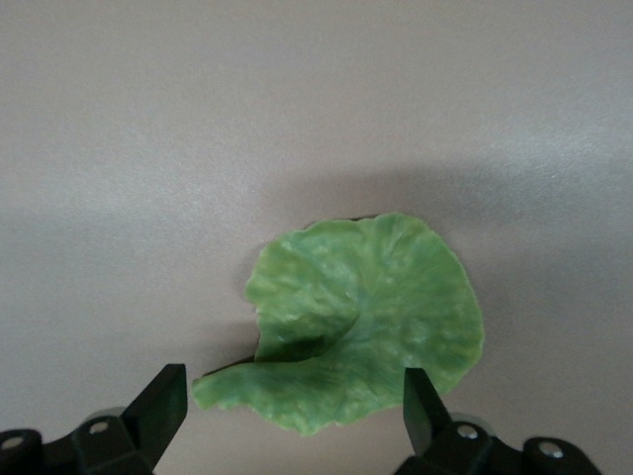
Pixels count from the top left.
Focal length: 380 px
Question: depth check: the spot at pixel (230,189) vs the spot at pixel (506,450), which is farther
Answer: The spot at pixel (230,189)

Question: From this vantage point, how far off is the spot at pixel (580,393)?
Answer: ~0.201 m

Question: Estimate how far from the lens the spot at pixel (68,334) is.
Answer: ~0.201 m

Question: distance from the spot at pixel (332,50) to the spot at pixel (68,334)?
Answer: ~0.199 m

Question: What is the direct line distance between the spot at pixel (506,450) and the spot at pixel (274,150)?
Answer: ~0.152 m

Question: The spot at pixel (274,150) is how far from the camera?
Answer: ~0.189 m

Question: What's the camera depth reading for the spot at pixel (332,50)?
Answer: ~0.183 m

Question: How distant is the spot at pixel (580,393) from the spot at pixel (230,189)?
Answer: ~0.211 m

